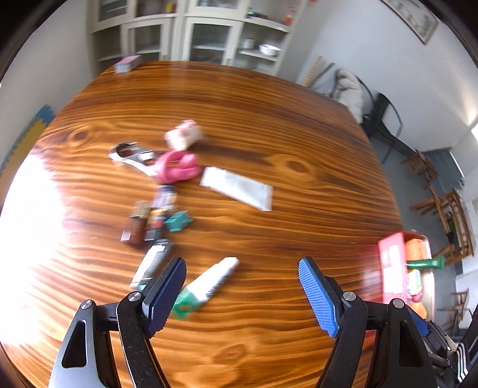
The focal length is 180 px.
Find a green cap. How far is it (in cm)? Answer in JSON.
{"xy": [209, 282], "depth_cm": 20.1}
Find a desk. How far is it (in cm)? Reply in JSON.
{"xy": [269, 134], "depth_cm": 34.9}
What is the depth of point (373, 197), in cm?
35.6
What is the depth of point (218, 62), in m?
1.21
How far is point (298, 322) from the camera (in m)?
0.20
